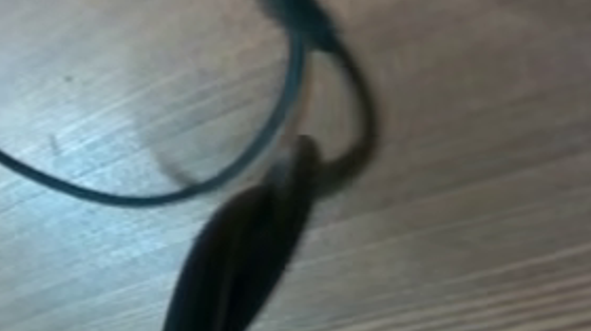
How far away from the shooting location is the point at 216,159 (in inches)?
13.16

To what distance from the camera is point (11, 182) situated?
14.61 inches

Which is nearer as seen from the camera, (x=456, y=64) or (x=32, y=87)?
(x=456, y=64)

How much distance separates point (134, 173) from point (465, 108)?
158mm

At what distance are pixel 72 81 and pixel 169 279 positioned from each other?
118 millimetres

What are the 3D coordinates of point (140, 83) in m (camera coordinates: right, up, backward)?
(-0.079, 0.042, -0.344)

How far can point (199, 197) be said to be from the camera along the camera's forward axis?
0.337 metres

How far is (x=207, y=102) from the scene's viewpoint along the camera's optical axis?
334 millimetres

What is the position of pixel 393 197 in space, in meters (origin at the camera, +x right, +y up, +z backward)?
(0.040, -0.014, -0.311)

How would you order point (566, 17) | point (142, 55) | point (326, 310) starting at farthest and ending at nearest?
point (142, 55), point (326, 310), point (566, 17)

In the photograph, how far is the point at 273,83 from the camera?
32.4 cm

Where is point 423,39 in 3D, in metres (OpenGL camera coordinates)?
(0.050, 0.051, -0.306)

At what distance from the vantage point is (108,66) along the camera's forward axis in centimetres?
34.9

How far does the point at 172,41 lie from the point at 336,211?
0.115 meters

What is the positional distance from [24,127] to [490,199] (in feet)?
0.786

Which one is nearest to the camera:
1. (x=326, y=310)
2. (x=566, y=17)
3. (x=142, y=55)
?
(x=566, y=17)

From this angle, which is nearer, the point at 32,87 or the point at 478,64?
the point at 478,64

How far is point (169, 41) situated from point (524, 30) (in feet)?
0.503

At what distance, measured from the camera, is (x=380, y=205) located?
313 millimetres

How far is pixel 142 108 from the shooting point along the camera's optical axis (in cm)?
34.4

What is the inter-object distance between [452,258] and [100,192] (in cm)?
17.6

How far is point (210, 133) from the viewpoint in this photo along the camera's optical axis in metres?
0.334

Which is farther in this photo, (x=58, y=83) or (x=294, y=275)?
(x=58, y=83)
